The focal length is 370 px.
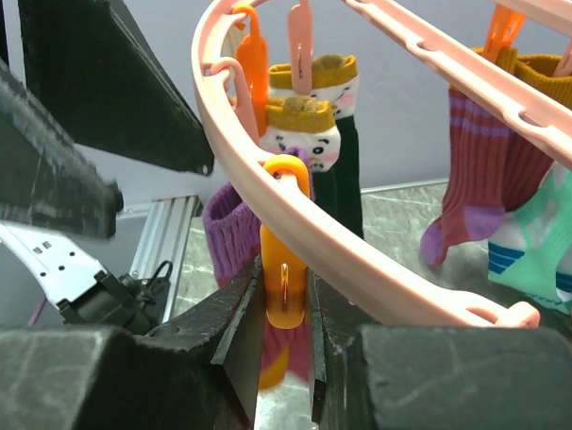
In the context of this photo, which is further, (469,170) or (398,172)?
(398,172)

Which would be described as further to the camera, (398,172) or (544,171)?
(398,172)

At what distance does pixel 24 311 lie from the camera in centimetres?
61.8

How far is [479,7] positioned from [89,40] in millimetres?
552

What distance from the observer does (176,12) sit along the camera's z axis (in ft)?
1.669

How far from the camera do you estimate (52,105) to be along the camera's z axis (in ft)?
0.449

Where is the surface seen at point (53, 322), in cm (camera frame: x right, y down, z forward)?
(-36.5, 16.9, 58.8)

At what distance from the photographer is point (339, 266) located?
0.274ft

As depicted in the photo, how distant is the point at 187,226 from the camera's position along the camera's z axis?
0.699 meters

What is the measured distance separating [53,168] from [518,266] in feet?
1.551

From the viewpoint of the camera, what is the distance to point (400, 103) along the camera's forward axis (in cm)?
60.6

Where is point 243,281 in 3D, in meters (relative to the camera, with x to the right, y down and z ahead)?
(-0.013, 0.020, 0.112)

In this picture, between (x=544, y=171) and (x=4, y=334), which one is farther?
(x=544, y=171)

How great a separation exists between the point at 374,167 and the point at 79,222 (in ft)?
2.166

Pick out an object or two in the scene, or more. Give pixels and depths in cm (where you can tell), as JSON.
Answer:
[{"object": "ring", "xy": [386, 266]}, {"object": "dark green sock", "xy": [344, 170]}, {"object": "purple-striped sock", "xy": [476, 166], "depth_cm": 35.6}, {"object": "teal sock", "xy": [546, 237], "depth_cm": 38.1}, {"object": "orange clip", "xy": [284, 275], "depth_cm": 12.1}, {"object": "purple-cuffed maroon sock", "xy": [230, 228]}]

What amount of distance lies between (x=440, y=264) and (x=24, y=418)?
0.578 meters

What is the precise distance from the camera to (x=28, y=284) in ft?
2.153

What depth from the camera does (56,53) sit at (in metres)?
0.128
